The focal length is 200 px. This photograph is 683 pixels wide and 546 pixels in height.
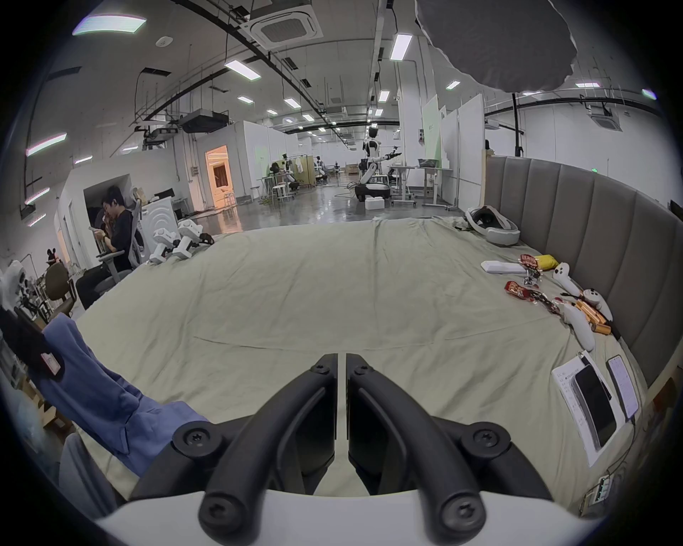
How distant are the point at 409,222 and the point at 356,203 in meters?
3.30

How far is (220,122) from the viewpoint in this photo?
15.728 feet

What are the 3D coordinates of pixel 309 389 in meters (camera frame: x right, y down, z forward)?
(-0.012, 0.045, 0.070)

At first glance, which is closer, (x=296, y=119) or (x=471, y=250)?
(x=471, y=250)

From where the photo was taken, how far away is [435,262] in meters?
0.54

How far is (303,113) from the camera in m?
5.71

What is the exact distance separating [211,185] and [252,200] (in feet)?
6.19

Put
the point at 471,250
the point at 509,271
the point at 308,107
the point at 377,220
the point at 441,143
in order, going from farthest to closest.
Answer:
the point at 308,107 → the point at 441,143 → the point at 377,220 → the point at 471,250 → the point at 509,271

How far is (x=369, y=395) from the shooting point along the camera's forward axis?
67 mm

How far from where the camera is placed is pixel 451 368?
25.4 centimetres

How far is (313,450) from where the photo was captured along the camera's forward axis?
0.06 metres

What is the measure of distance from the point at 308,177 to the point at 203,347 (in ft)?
22.95

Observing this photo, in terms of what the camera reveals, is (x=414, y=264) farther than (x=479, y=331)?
Yes

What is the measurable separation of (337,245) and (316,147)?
6969 mm

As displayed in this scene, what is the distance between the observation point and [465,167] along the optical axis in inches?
95.13

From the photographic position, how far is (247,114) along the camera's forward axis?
530.6 centimetres

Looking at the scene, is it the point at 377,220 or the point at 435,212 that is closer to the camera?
the point at 377,220

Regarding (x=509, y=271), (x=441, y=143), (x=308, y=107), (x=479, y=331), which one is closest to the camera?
(x=479, y=331)

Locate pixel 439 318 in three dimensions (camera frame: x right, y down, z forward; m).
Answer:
(0.186, 0.085, 0.349)

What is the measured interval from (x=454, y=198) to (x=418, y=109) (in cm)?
339.1

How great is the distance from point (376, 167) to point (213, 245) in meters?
3.65

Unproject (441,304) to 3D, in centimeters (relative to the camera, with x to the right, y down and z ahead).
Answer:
(20.8, 6.3, 38.4)

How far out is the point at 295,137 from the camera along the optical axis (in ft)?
19.72
